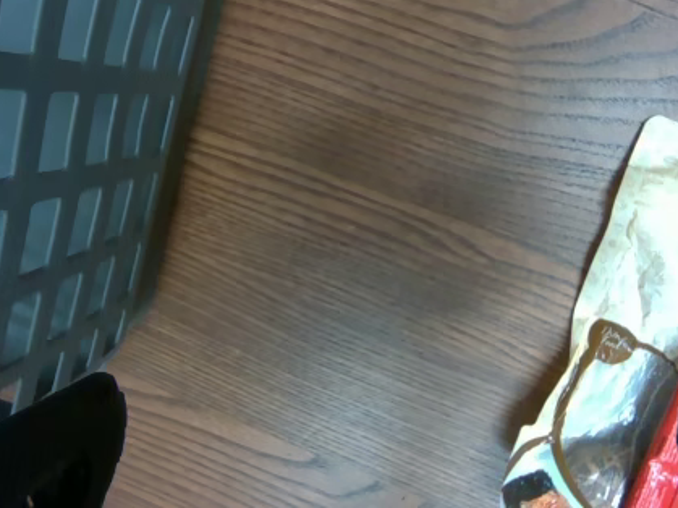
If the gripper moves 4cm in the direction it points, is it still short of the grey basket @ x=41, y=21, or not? yes
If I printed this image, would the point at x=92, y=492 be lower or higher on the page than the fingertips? The point at x=92, y=492 is lower in the image.
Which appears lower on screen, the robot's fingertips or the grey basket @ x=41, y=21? The robot's fingertips are lower in the camera image.
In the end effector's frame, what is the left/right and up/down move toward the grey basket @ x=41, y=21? You'd move 0.093m left and 0.058m up.
